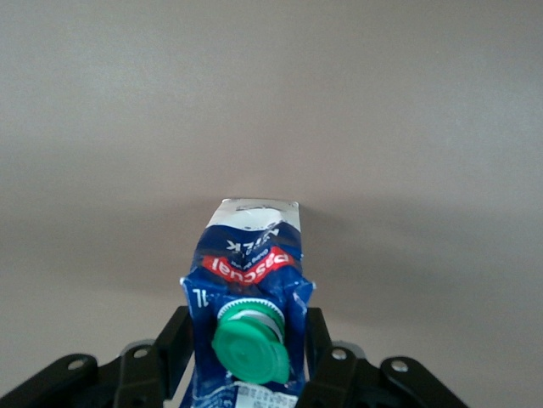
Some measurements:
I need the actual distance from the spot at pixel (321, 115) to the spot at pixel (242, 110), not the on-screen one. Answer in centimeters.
7.4 cm.
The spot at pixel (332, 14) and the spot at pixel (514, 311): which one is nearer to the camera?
The spot at pixel (332, 14).
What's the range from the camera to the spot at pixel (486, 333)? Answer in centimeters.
34.8 cm.
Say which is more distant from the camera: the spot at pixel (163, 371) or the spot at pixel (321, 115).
The spot at pixel (321, 115).
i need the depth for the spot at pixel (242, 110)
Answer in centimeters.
30.6 cm.
